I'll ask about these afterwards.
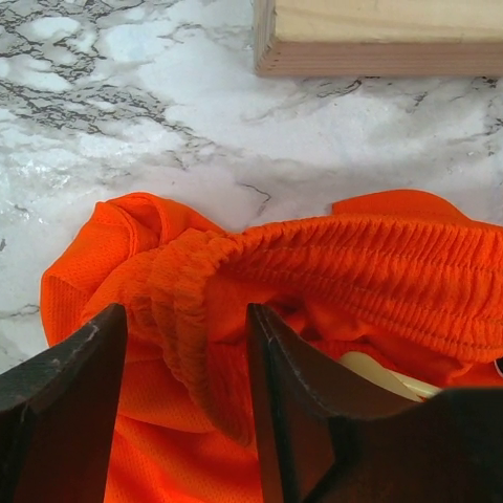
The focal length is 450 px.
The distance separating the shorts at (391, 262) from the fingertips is 8cm.
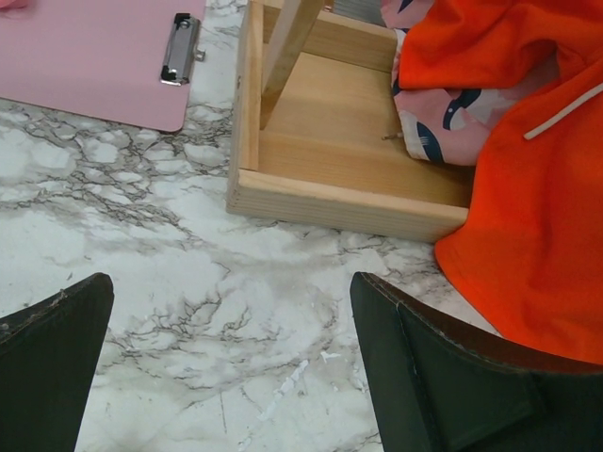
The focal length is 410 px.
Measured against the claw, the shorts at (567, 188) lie right.
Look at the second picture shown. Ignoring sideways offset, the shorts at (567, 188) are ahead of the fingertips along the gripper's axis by 18cm.
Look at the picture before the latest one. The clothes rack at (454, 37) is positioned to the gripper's right.
